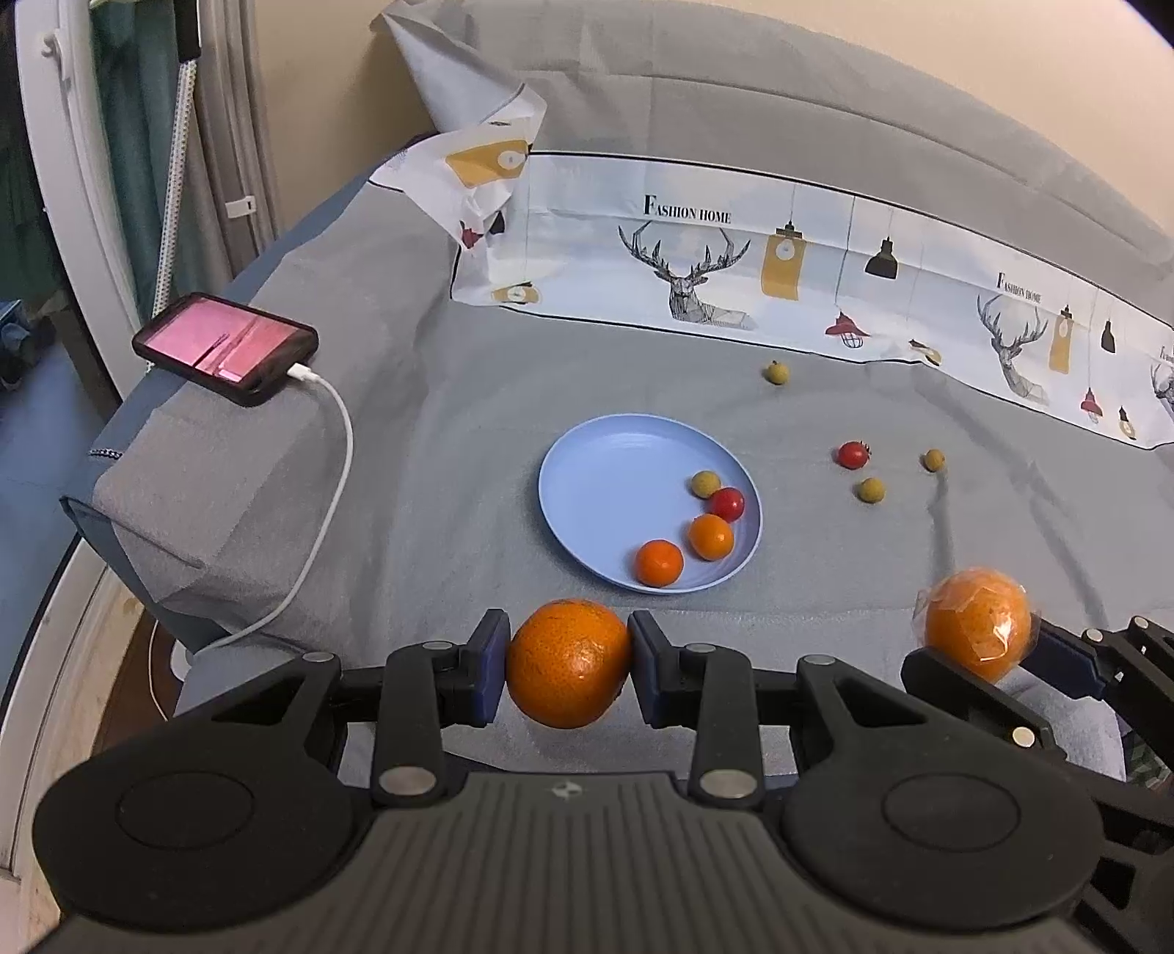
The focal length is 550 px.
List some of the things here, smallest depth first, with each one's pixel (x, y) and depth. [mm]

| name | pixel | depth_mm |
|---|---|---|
| black smartphone | [243, 354] | 313 |
| red cherry tomato | [728, 503] | 460 |
| small green fruit | [704, 483] | 480 |
| light blue plate | [610, 486] | 484 |
| small green fruit | [872, 490] | 498 |
| red cherry tomato | [853, 455] | 524 |
| small green fruit | [777, 373] | 608 |

